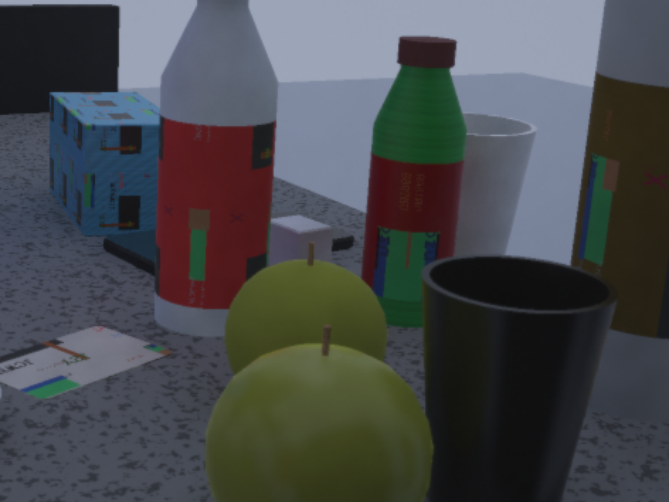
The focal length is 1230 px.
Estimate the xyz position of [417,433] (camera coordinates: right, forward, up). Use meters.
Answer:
(0.027, 0.406, -0.060)

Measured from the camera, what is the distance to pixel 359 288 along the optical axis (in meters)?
0.530

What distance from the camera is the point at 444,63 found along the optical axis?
64.1 centimetres

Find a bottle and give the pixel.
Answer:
(414, 177)

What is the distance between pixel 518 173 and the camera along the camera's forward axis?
0.735 m

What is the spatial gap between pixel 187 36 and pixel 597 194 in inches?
8.33

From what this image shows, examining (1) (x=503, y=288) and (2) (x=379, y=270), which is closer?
(1) (x=503, y=288)

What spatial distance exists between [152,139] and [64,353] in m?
0.237

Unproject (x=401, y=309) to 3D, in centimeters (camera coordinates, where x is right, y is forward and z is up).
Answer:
(3.6, 66.5, -3.2)

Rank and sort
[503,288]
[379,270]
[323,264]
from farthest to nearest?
1. [379,270]
2. [323,264]
3. [503,288]

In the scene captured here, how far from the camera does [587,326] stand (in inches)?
16.86

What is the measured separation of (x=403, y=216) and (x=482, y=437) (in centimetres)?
22.8

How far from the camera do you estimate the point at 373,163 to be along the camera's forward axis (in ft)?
2.165

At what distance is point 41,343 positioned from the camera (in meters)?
0.602

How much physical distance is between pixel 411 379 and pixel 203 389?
4.03 inches

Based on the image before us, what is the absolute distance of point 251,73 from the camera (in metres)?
0.604

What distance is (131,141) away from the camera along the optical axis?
0.789 meters
